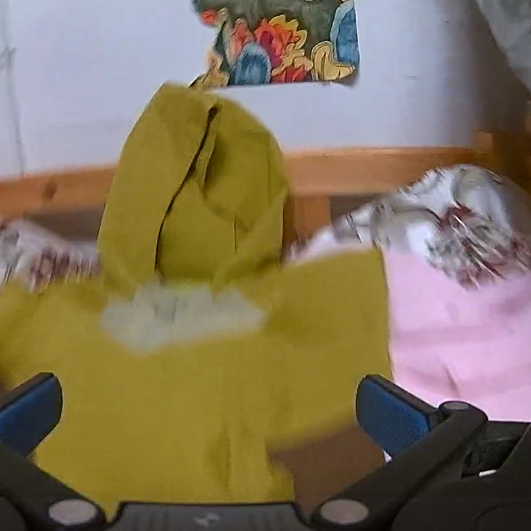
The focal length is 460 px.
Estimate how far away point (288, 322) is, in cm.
39.5
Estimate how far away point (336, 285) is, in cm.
37.3
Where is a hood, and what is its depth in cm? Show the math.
Position in the image: (198, 192)
Edges: (180, 282), (225, 100)
Apparent span = √((225 - 180)² + (282 - 100)²) = 187 px
True span ≈ 22.3 cm
Distance from the camera = focal length · true span / apparent span = 460 · 22.3 / 187 = 54.9 cm
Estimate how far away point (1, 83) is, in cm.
66.6
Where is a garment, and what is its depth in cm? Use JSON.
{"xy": [177, 395], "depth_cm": 36.3}
